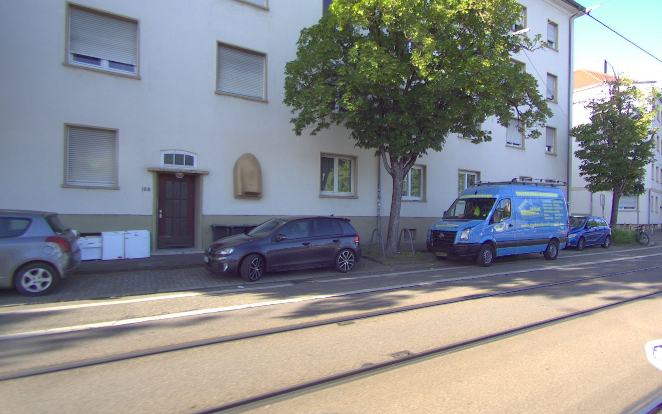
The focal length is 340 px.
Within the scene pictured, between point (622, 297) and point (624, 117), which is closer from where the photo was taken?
point (622, 297)

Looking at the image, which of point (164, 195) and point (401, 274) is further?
point (164, 195)

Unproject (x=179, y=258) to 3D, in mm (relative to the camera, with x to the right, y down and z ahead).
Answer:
(-4496, 1381, 9926)

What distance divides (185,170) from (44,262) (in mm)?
4780

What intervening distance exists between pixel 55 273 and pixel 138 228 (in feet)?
12.1

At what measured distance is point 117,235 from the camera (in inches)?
380

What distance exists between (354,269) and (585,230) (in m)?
13.4

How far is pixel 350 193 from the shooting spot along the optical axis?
46.3ft

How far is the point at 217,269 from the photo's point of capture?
25.4ft

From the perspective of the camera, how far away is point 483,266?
10.2 m

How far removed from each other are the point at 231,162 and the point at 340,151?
427 centimetres

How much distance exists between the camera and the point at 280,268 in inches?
324

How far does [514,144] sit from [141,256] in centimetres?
1955

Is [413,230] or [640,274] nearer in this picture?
[640,274]

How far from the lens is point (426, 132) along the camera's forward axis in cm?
1088

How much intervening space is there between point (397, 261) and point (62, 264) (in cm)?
823

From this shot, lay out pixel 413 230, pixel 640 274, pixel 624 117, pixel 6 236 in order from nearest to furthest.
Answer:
pixel 6 236, pixel 640 274, pixel 413 230, pixel 624 117

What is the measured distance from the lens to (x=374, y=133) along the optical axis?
36.6 feet

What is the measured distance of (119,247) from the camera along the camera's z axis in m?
9.56

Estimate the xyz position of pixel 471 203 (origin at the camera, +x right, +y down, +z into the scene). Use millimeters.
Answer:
(5131, -235, 12669)

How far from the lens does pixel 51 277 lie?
6.33 m

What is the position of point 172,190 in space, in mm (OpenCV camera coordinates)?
(-5224, -589, 11023)

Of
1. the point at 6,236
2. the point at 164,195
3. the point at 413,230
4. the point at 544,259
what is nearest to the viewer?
the point at 6,236
